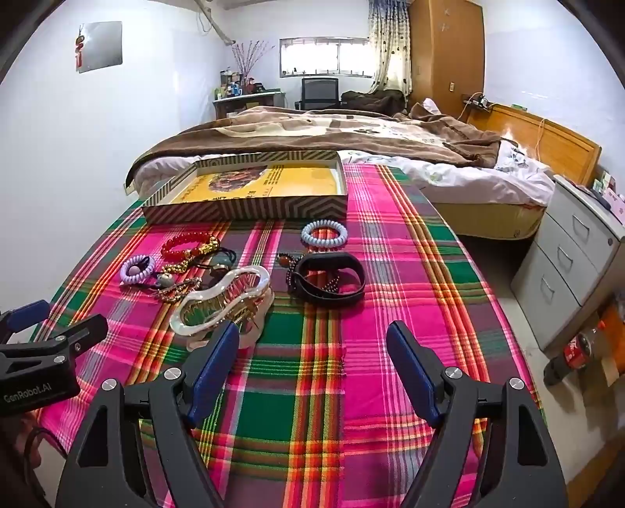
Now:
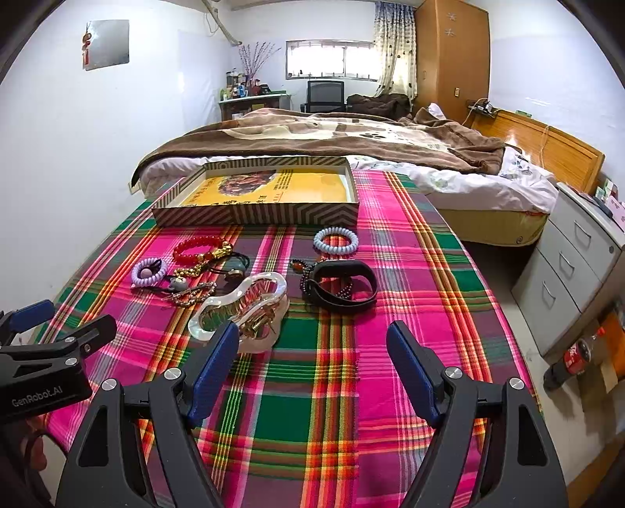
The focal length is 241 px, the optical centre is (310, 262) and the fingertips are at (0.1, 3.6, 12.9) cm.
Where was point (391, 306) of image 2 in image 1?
[380, 300]
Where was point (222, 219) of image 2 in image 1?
[210, 215]
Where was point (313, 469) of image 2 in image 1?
[295, 470]
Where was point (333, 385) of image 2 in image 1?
[318, 381]
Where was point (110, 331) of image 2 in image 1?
[102, 330]
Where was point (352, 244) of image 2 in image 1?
[341, 237]
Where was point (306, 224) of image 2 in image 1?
[294, 218]
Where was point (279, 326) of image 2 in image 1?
[263, 321]
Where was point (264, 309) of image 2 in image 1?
[245, 303]
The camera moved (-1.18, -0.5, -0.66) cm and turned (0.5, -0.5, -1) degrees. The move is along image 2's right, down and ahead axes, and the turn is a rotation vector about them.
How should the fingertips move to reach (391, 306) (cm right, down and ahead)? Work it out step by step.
Same point in image 1: (380, 300)
Lens distortion: small
Corrected for the turn = (380, 300) rotated by (-0.5, 0.5, 1) degrees = (382, 303)
Shift in x = 382 - 391 = -9 px, too small to triangulate
Estimated depth ≈ 21.9 cm
Right of the camera ≈ 7.7 cm
Down from the camera ≈ 4.3 cm
Offset = (right, down, depth) - fingertips = (7.7, 4.3, 21.9) - (0.1, 3.6, 12.9) = (7.6, 0.7, 9.0) cm
Would closing now pinch that exact spot? no
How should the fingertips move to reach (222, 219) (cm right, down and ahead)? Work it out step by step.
Same point in image 1: (210, 215)
Lens distortion: small
Corrected for the turn = (210, 215) rotated by (-0.5, 0.5, 1) degrees = (213, 216)
Shift in x = 213 - 222 = -9 px, too small to triangulate
Estimated depth ≈ 32.8 cm
Right of the camera ≈ -12.8 cm
Down from the camera ≈ -6.2 cm
Offset = (right, down, depth) - fingertips = (-12.8, -6.2, 32.8) - (0.1, 3.6, 12.9) = (-12.9, -9.8, 19.9) cm
Would closing now pinch that exact spot? no
